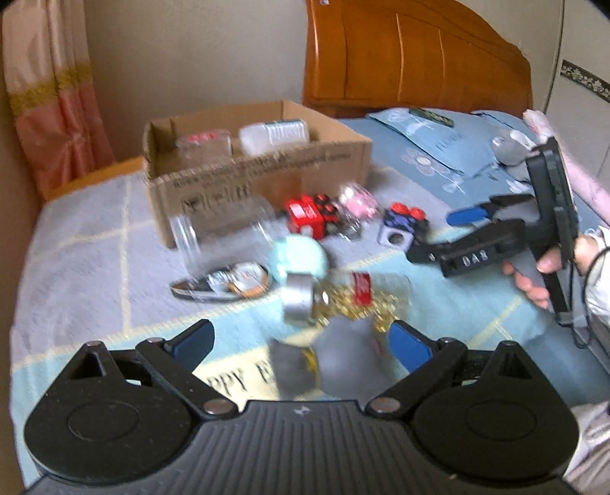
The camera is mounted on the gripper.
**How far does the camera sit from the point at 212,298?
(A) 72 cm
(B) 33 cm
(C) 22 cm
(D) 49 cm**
(C) 22 cm

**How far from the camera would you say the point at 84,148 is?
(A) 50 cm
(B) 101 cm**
(A) 50 cm

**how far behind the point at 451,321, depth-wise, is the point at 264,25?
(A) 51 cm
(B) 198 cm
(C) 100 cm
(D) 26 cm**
(A) 51 cm

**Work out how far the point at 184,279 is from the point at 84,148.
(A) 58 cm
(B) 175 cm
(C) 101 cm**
(A) 58 cm

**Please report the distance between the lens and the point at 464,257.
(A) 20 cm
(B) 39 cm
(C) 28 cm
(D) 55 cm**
(A) 20 cm

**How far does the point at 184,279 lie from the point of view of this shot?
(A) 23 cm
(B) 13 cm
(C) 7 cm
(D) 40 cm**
(A) 23 cm

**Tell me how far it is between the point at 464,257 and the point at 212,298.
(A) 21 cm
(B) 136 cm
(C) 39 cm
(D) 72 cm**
(A) 21 cm

